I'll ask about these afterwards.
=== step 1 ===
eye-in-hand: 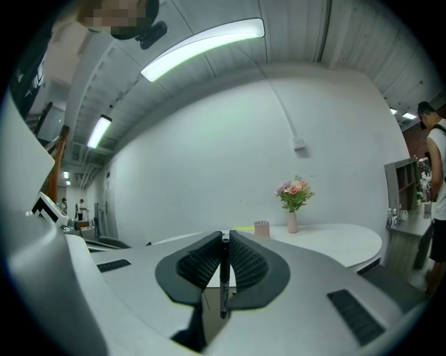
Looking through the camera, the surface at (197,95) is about 46.4 inches away.
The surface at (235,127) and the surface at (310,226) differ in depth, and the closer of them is the surface at (310,226).
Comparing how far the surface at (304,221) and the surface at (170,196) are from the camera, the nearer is the surface at (304,221).
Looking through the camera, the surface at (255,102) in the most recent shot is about 35.4 inches away.
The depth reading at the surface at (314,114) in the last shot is 27.5 inches.
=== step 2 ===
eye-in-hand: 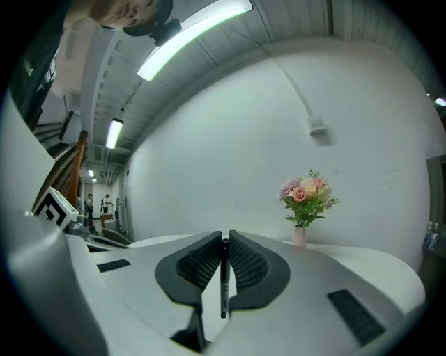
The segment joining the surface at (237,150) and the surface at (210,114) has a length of 19.5 inches.
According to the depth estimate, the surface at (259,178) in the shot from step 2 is 23.8 inches from the camera.
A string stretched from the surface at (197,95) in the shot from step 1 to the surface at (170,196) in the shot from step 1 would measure 52.7 inches.
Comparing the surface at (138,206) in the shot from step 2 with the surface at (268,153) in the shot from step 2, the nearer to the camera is the surface at (268,153) in the shot from step 2.
